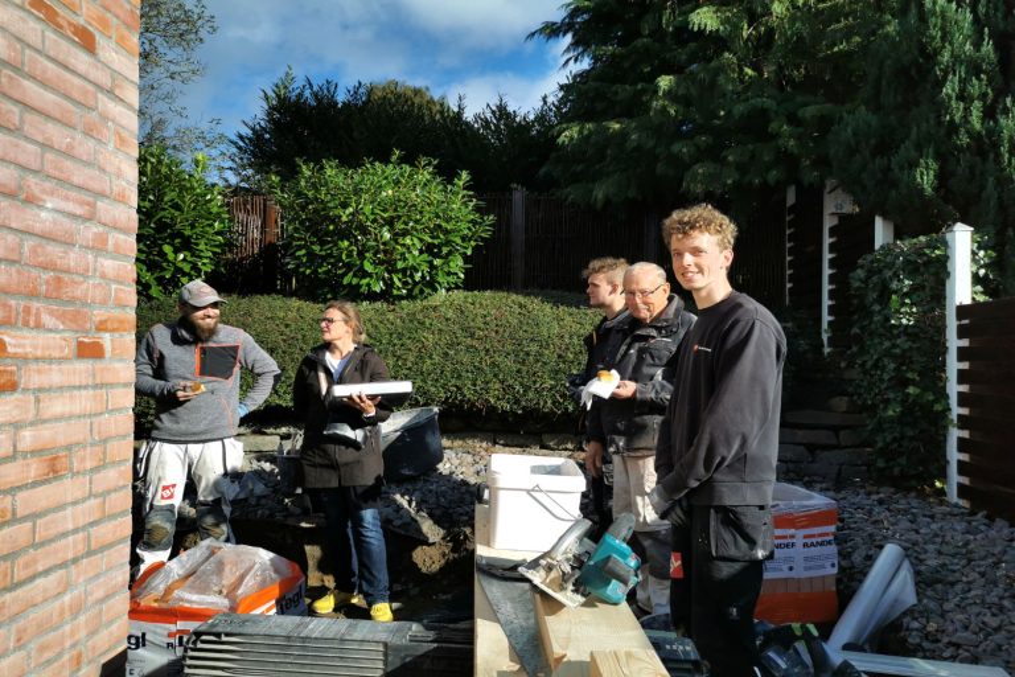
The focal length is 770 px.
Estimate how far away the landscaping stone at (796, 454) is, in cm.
735.2
